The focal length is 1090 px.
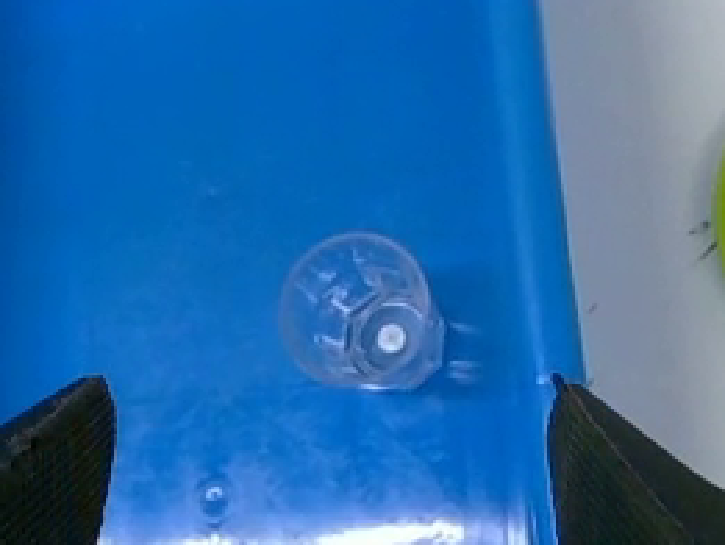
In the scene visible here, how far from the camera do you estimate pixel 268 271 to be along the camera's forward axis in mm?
539

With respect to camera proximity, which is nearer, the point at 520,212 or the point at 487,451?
the point at 520,212

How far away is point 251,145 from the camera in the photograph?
0.559m

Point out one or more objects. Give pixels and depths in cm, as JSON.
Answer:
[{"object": "cup", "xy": [365, 315], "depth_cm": 47.2}, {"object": "bin", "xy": [126, 23], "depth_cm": 60.2}]

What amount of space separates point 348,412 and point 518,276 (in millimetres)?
172

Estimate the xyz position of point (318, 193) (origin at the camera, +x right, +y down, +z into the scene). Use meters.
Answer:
(-0.022, -0.039, 0.542)

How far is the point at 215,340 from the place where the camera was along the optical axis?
1.766 ft

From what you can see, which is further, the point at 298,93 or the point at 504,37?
the point at 298,93

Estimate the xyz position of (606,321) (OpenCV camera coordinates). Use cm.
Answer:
(10.9, 2.2, 48.7)

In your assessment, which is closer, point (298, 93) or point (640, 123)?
point (640, 123)

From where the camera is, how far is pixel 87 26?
0.609 metres

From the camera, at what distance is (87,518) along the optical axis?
140mm

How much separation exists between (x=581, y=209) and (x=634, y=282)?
42 mm

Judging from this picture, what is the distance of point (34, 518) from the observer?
118mm

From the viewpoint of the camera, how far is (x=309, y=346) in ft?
1.553

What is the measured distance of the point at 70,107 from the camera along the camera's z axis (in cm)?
59.8

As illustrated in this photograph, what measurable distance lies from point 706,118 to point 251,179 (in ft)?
0.731

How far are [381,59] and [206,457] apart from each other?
0.704 feet
